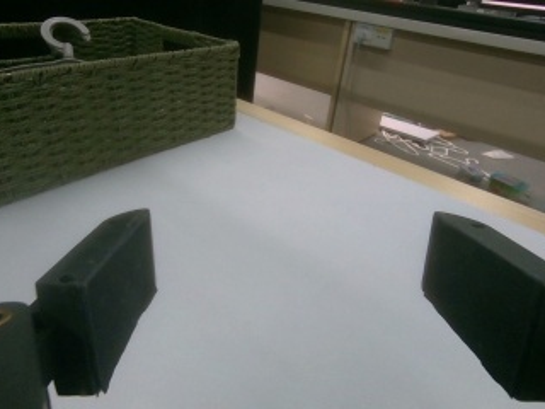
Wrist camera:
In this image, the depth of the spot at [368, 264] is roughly 12.9 inches.
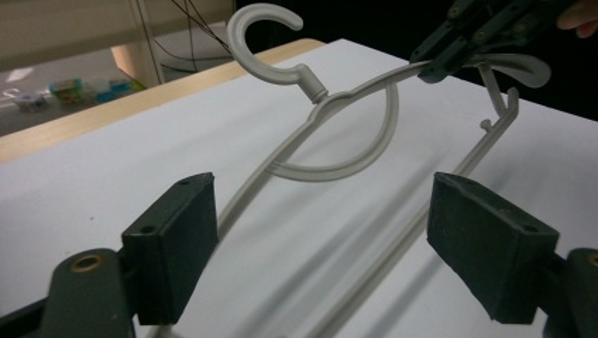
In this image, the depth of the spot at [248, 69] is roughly 7.6 inches.
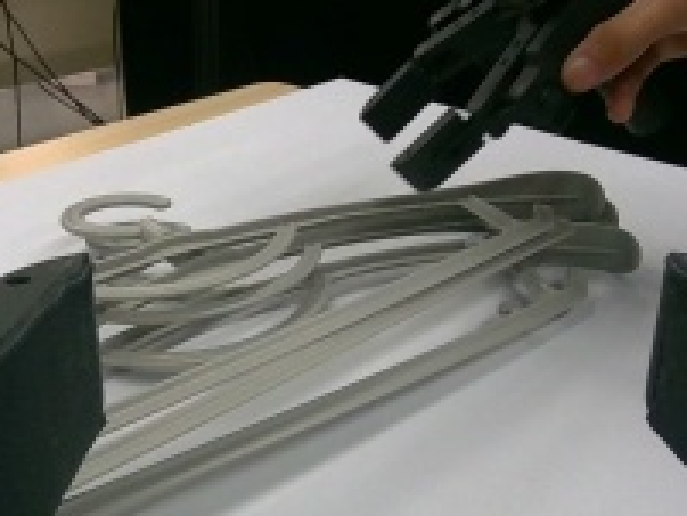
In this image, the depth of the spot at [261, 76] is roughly 60.0 inches.
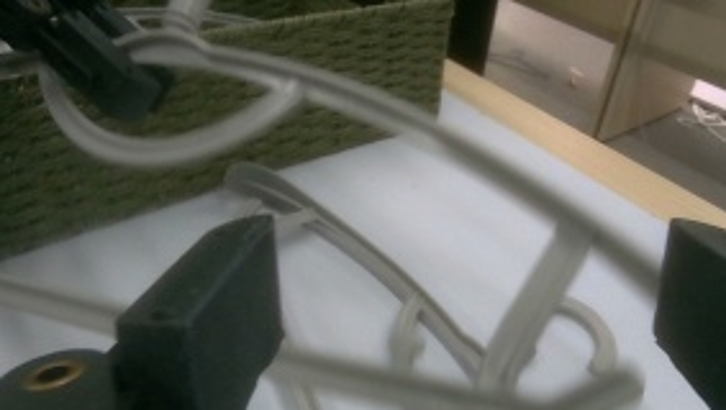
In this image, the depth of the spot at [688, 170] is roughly 70.0 inches.
